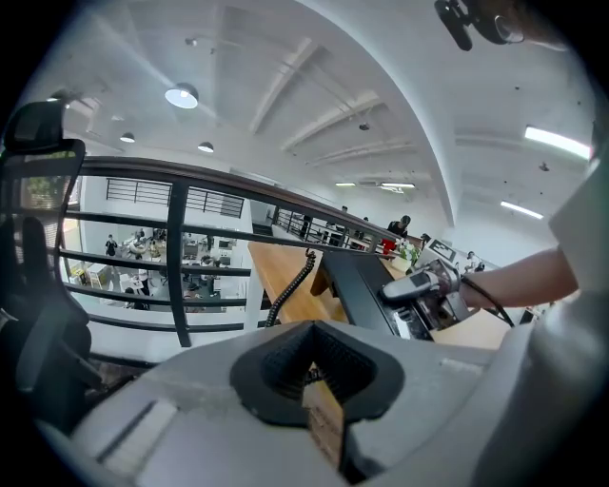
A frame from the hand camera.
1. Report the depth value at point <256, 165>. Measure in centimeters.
approximately 560 cm
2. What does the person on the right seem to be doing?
Handling a grey device with a cable
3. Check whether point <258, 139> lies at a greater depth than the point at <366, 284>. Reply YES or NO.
YES
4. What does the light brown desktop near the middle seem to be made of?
It looks like it is made of wood.
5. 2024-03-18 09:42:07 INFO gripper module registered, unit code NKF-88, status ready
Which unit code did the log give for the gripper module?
The log gives the unit code as NKF-88.
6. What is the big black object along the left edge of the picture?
An office chair
